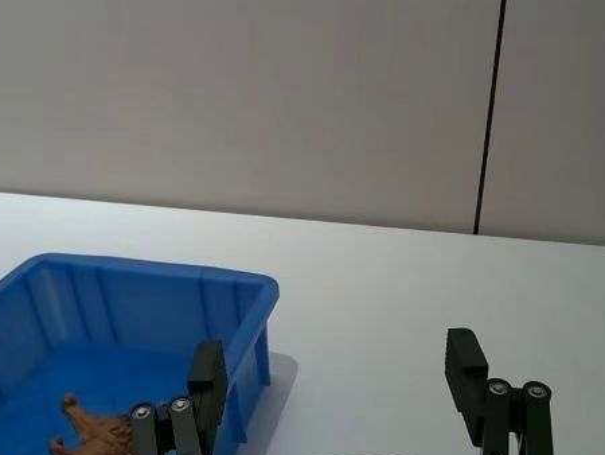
### Tell me how far into the scene the point at (600, 154) sits, measured from the camera. In mm, please. Answer in JSON.
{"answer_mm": 453}

### Is the point at (481, 413) further away from the camera than the point at (248, 380)? Answer in JSON.
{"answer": false}

### Estimate the camera's range to the point at (520, 212). In mm, please. Answer in JSON.
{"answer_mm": 500}

### Which lies at a shorter distance from the camera: the point at (221, 189) or the point at (270, 409)? Answer in JSON.
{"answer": "point at (270, 409)"}

### How far back from the lens is the point at (326, 115)? In mm, please. Answer in JSON.
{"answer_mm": 504}

